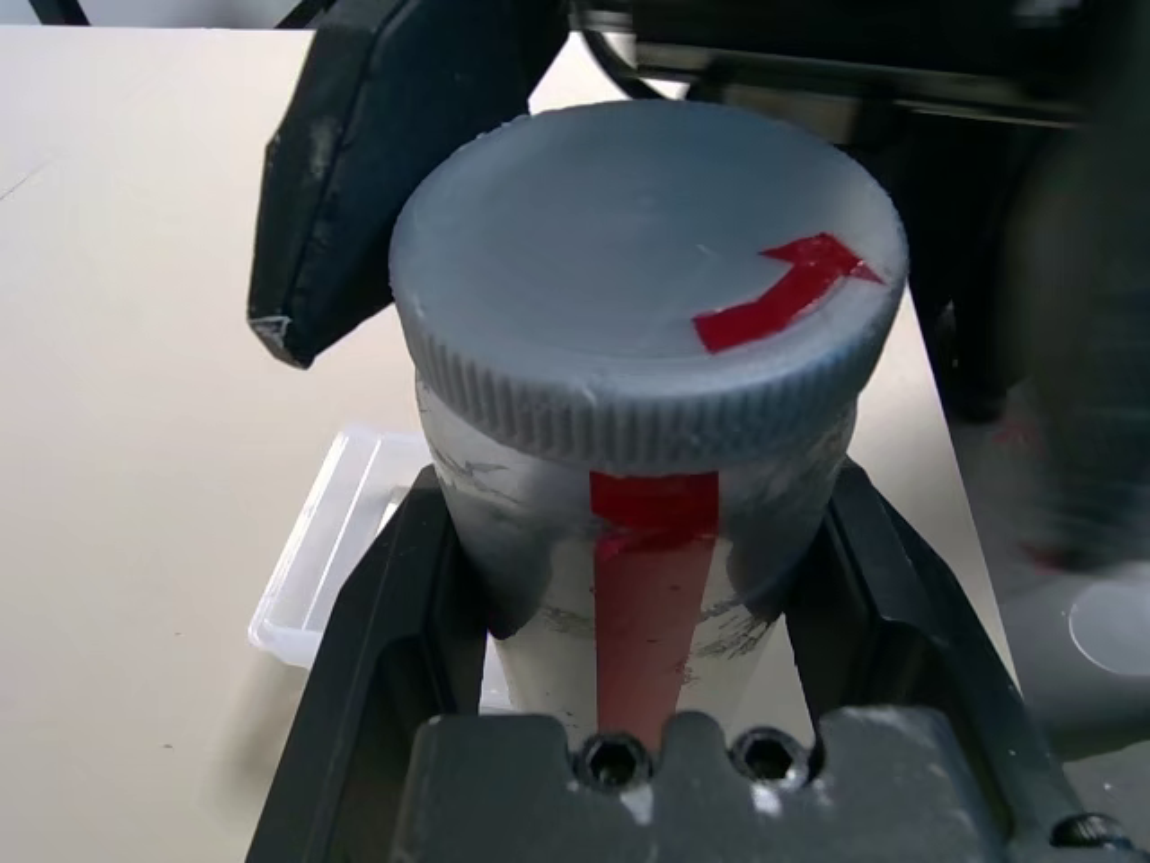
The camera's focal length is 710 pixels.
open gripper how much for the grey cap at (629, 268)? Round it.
0.05 meters
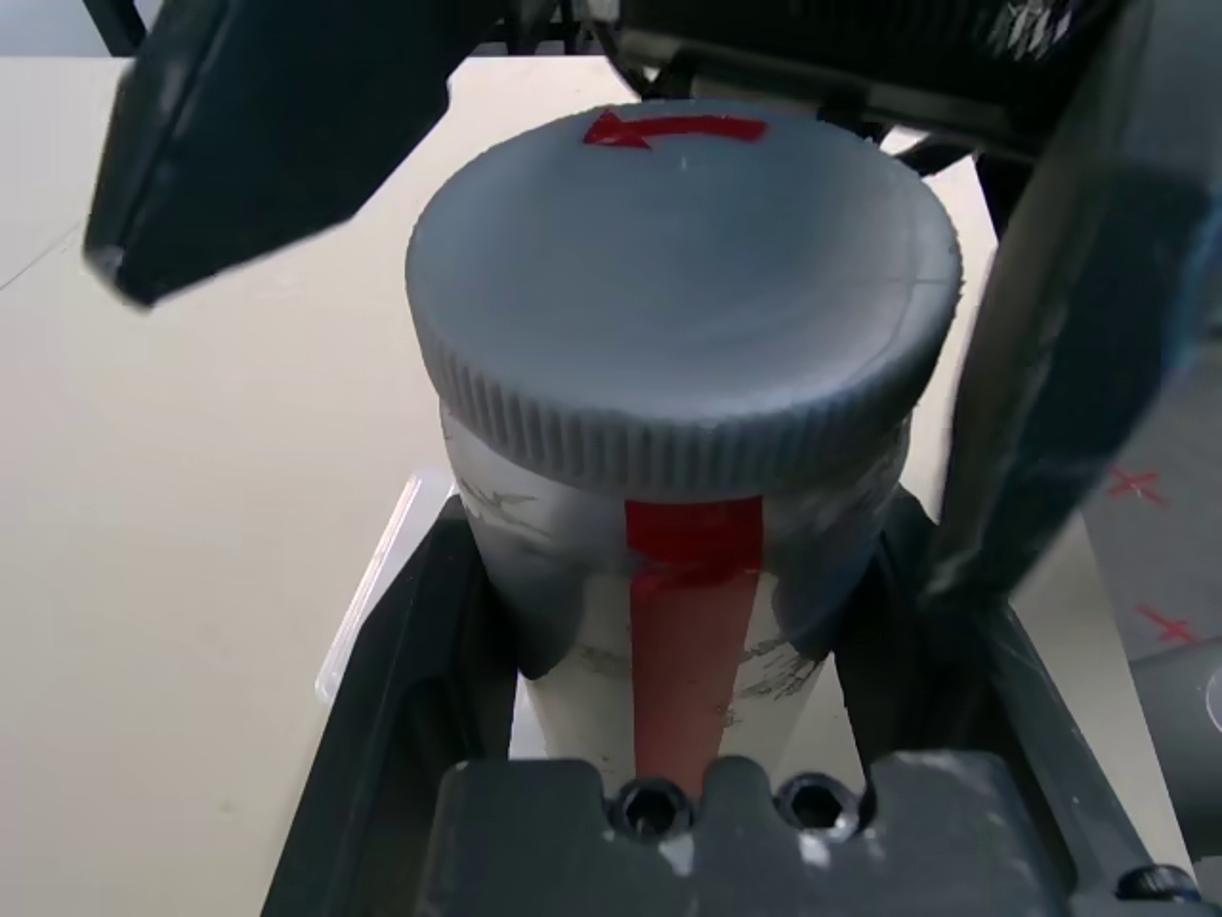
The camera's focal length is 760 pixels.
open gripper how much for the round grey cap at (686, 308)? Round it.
0.05 meters
